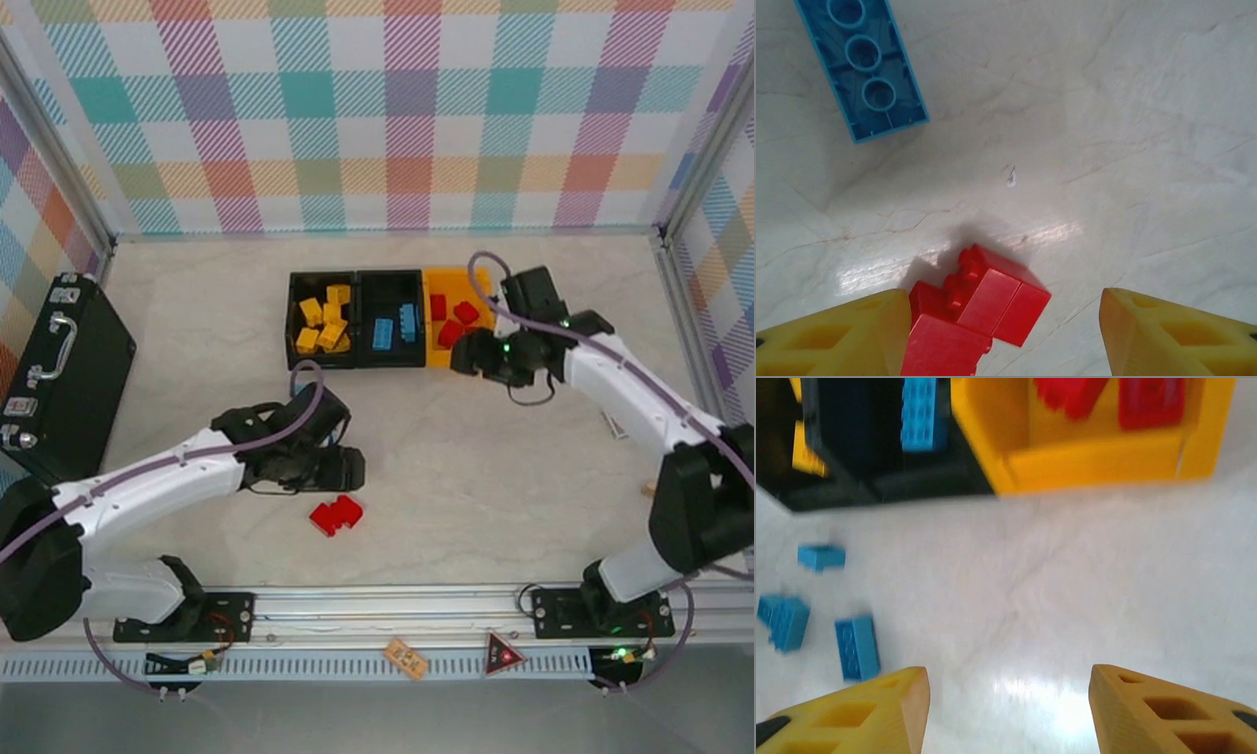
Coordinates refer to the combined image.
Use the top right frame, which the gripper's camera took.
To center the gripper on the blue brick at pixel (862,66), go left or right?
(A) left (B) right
(A) left
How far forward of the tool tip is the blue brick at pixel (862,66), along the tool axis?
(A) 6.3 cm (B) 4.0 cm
(A) 6.3 cm
